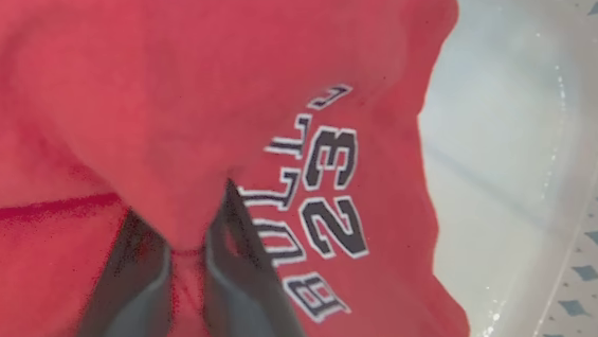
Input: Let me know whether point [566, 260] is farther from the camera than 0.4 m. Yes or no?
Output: No
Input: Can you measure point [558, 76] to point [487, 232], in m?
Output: 0.056 m or so.
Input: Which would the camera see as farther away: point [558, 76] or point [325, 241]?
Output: My answer is point [558, 76].
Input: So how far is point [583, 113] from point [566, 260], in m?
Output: Roughly 0.047 m.
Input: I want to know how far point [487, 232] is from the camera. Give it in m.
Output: Depth: 0.189 m.
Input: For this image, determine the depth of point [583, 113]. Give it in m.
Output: About 0.182 m.
